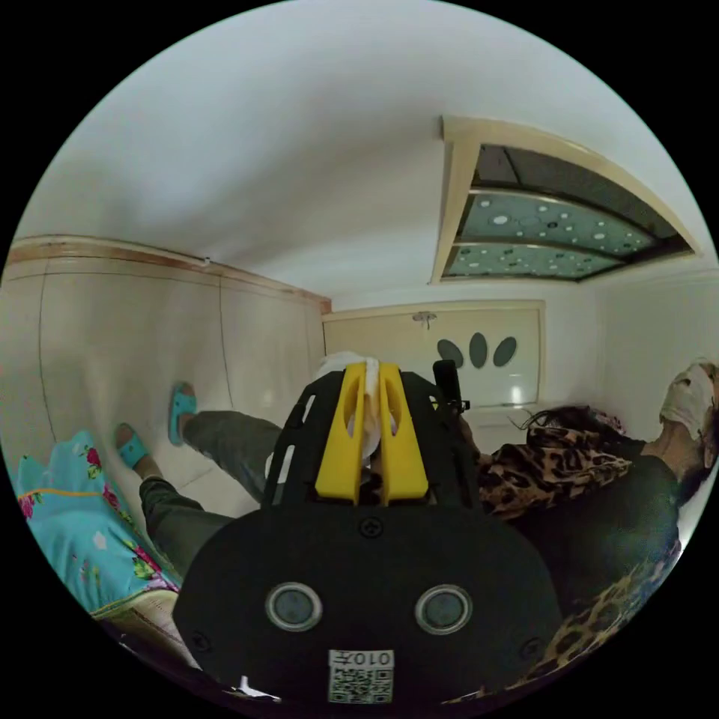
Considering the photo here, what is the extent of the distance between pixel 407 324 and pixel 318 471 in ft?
6.23

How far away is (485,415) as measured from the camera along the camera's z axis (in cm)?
182.1

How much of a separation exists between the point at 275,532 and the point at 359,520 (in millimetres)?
24

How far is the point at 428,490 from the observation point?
0.202ft

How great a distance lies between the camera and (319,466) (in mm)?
70

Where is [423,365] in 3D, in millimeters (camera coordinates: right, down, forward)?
(570, -5, 1881)

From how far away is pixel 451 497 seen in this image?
0.187 ft

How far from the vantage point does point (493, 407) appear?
1.80 m

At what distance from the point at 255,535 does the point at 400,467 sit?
51 millimetres

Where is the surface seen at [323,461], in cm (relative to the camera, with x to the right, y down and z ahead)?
(-1.3, 3.4, 7.0)

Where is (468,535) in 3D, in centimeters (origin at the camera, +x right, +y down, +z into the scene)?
(2.9, 4.6, 4.2)

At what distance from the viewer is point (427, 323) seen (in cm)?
182.0

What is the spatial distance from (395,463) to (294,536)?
4.1 cm

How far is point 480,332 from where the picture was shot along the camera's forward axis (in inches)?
68.35

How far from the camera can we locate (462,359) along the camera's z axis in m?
1.79

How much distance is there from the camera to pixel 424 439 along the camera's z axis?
7.7 centimetres
